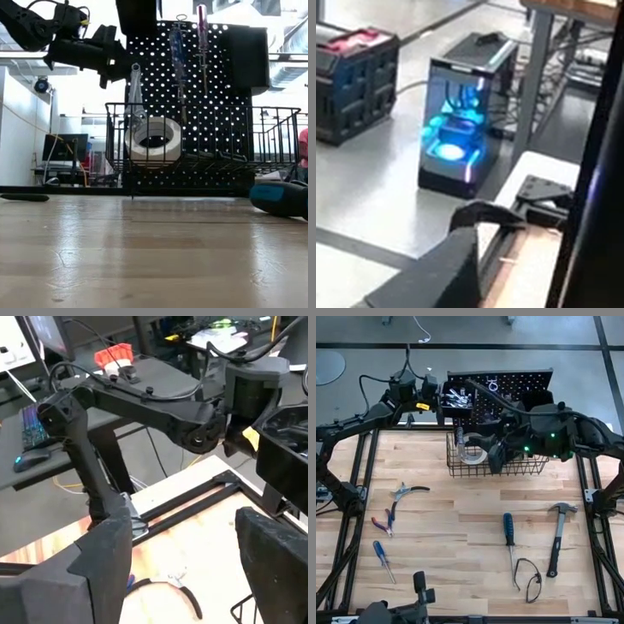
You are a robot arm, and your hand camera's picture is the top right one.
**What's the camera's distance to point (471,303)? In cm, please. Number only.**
9.4

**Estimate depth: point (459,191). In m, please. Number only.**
2.041

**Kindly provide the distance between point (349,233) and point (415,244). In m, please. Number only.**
0.208

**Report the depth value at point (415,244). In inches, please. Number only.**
69.8

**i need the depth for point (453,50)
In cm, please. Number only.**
198.7

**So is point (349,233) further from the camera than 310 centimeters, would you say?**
No

